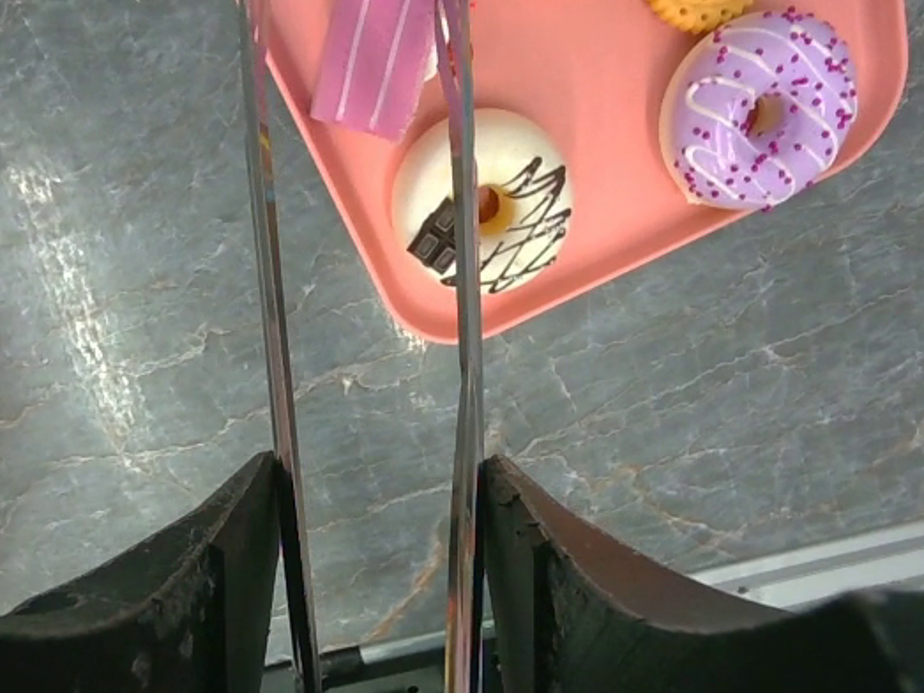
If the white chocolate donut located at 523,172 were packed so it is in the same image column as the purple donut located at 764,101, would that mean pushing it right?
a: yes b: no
a

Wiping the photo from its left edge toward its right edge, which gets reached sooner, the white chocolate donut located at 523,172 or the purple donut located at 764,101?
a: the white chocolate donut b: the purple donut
a

